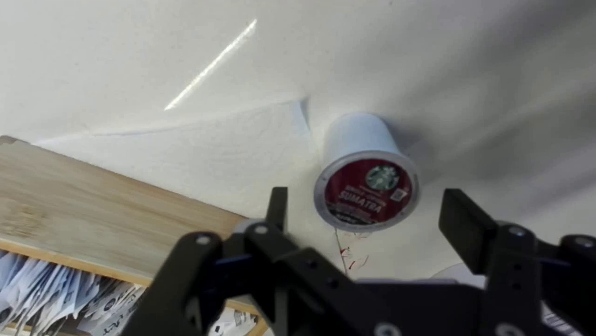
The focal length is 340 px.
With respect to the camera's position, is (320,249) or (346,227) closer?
(346,227)

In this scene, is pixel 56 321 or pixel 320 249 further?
pixel 320 249

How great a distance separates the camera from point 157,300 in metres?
0.086

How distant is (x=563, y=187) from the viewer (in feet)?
0.702

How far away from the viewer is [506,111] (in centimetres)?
18.1

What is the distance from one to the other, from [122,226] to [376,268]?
0.182m

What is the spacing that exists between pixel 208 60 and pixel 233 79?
0.015 m

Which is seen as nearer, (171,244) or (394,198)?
(394,198)

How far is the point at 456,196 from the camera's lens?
0.149m

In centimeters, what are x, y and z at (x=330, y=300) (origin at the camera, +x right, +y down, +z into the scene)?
(0.7, 3.0, 7.9)

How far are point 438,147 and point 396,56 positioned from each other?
0.062 meters

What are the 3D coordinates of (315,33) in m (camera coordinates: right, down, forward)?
(0.007, -0.062, 0.156)

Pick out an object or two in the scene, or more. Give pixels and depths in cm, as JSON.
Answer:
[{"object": "desk", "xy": [107, 56], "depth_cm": 16.4}, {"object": "white container", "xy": [365, 172], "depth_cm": 14.7}]

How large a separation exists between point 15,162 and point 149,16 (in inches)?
4.38

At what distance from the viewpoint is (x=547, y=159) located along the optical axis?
20.0 centimetres

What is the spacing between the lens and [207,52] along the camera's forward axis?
16.2cm

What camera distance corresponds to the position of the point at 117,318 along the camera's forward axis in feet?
0.620

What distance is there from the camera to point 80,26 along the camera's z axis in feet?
0.511
